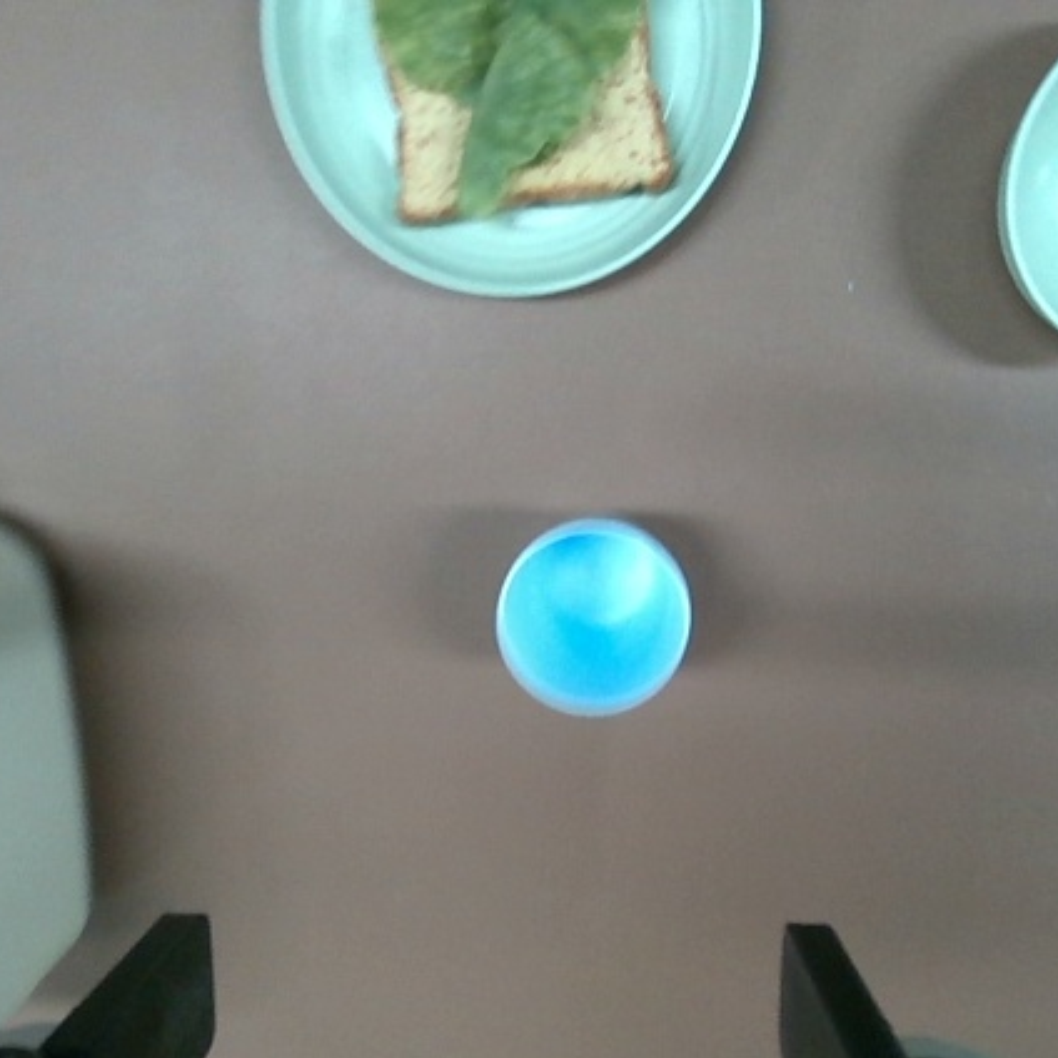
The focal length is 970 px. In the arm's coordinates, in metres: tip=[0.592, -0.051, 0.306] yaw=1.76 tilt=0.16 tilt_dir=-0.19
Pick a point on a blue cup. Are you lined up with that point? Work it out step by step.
Blue cup: pixel (592, 610)
Where the gripper would land: (576, 589)
Offset right in the image ≈ 0.008 m
Offset up in the image ≈ -0.011 m
Image right, in the arm's axes = (cos(yaw), sin(yaw)) = (cos(1.76), sin(1.76)) = (-0.188, 0.982)
Image up, in the arm's axes = (-sin(yaw), cos(yaw)) = (-0.982, -0.188)
Move = offset right × image right + offset up × image up = 0.008 × (-0.188, 0.982) + (-0.011) × (-0.982, -0.188) = (0.009, 0.010) m
New position = tip + move = (0.592, -0.051) + (0.009, 0.010) = (0.601, -0.041) m
Length of the move = √(0.009² + 0.010²) = 0.013 m
Lined up (within 0.02 m)? 0.013 < 0.02, so yes
